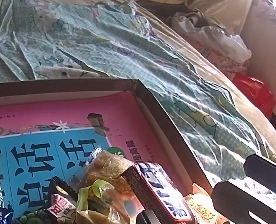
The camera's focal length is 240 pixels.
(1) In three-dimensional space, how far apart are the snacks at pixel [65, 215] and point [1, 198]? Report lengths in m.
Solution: 0.058 metres
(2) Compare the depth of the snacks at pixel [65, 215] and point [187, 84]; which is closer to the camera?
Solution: The snacks at pixel [65, 215]
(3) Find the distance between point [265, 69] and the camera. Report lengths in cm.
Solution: 153.6 centimetres
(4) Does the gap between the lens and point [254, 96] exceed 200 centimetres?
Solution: No
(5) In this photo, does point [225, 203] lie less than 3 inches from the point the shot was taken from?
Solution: No
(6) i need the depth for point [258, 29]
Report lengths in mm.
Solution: 1568 millimetres
